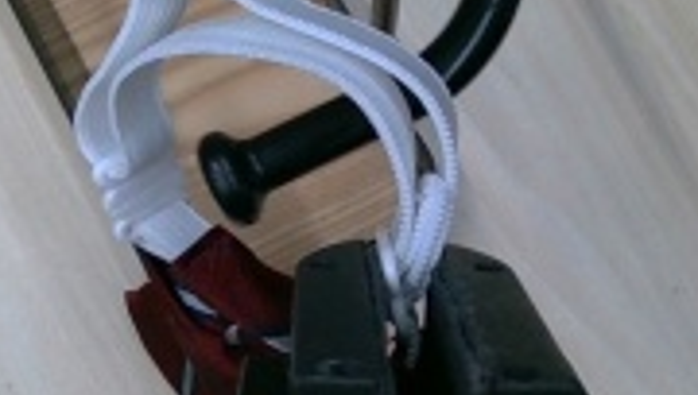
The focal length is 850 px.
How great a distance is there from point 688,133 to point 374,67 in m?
0.255

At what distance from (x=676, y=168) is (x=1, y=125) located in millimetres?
245

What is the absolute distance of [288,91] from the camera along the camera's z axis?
298 millimetres

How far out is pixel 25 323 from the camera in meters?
0.292

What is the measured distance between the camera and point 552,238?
30.6 cm

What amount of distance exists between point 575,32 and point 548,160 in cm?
4.9

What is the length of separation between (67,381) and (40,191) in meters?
0.069

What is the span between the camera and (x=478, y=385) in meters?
0.075

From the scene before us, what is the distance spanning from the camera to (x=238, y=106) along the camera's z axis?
296 mm

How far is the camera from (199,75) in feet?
0.975

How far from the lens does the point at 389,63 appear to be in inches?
3.51

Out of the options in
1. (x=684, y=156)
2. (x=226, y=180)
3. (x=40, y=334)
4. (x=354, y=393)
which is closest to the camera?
(x=354, y=393)

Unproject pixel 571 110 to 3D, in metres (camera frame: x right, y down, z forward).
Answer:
(0.081, -0.031, 0.313)

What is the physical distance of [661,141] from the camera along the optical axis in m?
0.313

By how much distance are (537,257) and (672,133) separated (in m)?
0.068

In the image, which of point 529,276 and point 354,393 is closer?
point 354,393

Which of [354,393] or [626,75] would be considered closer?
[354,393]

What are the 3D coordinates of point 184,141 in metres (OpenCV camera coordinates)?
(-0.058, -0.019, 0.294)

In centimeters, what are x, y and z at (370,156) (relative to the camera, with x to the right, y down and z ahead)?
(0.7, -1.4, 29.4)

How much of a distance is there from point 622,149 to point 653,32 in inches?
1.78

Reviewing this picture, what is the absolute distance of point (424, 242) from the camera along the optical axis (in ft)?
0.311

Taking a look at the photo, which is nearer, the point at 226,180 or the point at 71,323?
the point at 226,180

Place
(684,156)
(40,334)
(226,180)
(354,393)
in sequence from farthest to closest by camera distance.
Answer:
(684,156), (40,334), (226,180), (354,393)
